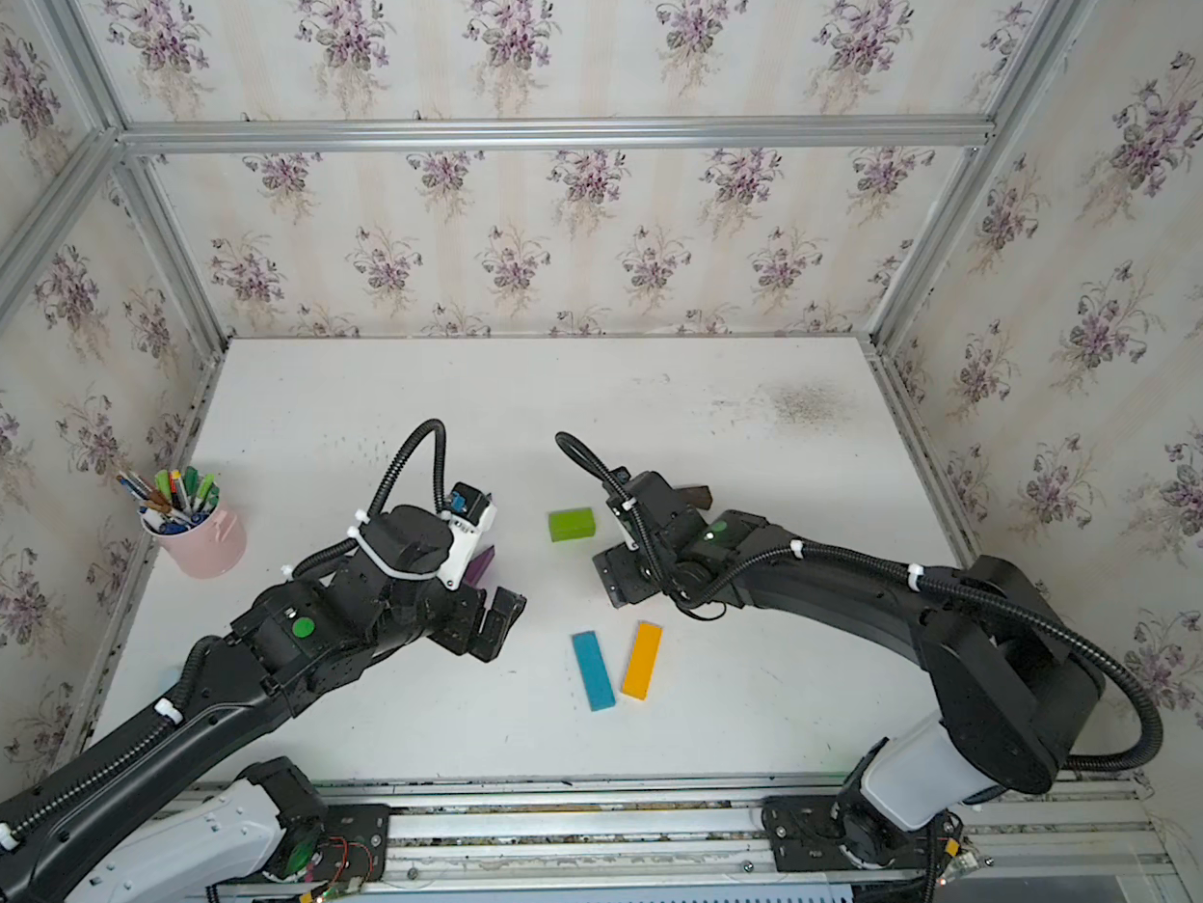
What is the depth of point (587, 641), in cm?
87.6
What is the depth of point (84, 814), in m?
0.413
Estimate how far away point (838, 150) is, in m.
1.016
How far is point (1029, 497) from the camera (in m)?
0.950
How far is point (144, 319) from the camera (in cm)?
105.9
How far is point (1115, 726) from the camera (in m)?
0.807
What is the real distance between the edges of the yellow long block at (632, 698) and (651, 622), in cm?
9.4
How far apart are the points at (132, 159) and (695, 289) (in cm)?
86.5
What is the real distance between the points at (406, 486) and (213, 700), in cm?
19.3
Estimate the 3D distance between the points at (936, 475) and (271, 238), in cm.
110.9
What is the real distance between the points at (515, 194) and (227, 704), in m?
0.813
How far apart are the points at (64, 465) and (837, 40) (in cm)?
111.9
